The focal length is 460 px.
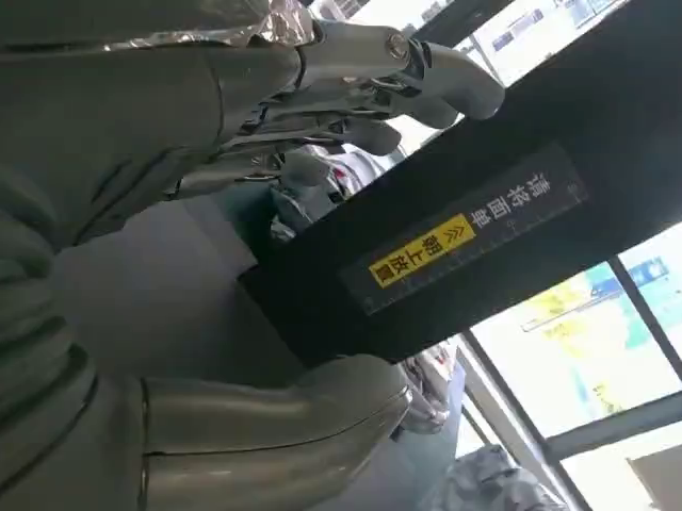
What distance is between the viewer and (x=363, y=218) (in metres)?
0.396

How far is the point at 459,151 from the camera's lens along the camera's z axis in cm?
34.9

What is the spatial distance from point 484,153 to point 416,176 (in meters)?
0.056

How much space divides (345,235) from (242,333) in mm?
132

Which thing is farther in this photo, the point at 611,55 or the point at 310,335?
the point at 310,335

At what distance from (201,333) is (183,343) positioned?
22 mm

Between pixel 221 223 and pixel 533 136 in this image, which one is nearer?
pixel 533 136

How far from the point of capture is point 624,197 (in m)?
0.315

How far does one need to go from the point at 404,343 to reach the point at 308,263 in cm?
11.6

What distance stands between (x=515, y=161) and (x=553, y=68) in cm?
6.8

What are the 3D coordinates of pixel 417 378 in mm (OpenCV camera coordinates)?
(93, 149, 549)

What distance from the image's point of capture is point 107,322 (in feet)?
1.074

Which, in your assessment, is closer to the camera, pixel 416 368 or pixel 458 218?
pixel 458 218

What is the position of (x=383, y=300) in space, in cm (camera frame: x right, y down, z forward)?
(3.9, 4.1, 41.5)

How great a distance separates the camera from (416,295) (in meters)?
0.401

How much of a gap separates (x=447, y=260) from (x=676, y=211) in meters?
0.169

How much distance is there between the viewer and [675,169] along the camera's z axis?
298 mm

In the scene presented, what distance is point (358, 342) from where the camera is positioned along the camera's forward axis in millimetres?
439

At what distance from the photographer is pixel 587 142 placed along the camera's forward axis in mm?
313

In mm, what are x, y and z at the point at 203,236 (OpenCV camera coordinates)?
(-135, -18, 458)

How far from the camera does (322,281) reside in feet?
1.413
